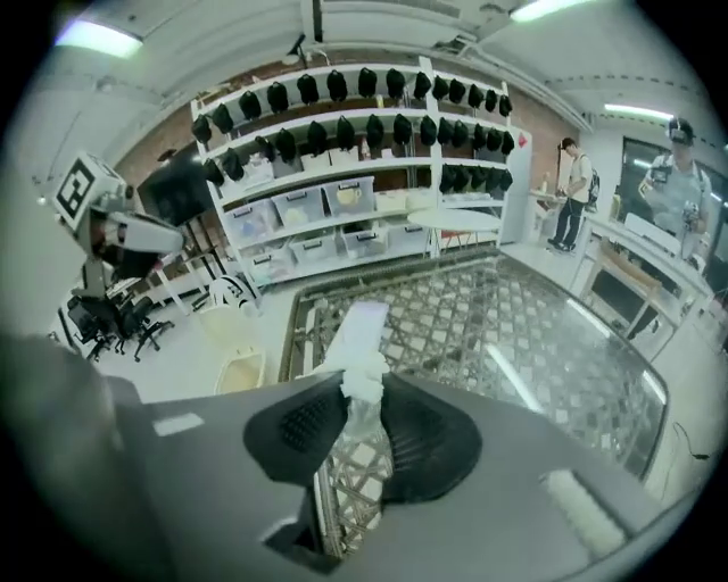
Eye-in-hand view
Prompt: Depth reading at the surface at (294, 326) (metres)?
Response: approx. 0.3 m

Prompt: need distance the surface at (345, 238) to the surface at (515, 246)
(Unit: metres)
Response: approx. 2.2 m

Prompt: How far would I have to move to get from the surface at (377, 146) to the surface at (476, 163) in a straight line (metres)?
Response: approx. 1.0 m

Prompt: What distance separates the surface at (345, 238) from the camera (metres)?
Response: approx. 1.4 m

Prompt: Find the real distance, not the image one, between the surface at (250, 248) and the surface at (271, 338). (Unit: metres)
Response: approx. 1.0 m

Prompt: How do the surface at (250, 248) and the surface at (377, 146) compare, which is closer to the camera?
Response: the surface at (377, 146)

